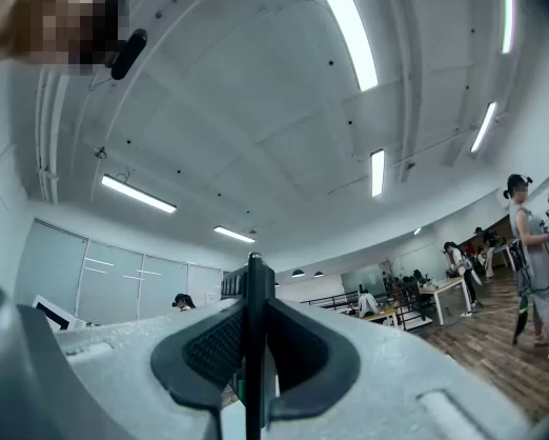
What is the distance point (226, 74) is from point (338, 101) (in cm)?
159.6

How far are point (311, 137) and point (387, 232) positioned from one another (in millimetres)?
2885

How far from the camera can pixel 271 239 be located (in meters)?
5.036

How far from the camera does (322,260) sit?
4.069 meters

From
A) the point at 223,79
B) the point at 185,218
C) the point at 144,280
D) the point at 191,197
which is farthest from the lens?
the point at 185,218

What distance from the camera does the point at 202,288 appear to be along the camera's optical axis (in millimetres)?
3431

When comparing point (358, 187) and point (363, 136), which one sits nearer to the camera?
point (363, 136)

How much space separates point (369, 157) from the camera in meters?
2.996

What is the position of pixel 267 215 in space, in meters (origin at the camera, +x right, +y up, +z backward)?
(-0.196, 0.137, -4.604)

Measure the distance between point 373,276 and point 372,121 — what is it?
20.641 ft

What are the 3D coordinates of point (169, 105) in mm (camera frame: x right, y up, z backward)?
(-1403, 1574, -1626)

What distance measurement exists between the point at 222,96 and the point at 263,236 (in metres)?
4.131

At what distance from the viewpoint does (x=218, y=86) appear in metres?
1.595

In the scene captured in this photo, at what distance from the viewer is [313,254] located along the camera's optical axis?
13.927 ft

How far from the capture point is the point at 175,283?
2.881m

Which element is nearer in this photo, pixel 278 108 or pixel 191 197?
pixel 278 108

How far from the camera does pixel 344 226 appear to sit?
4.088 m
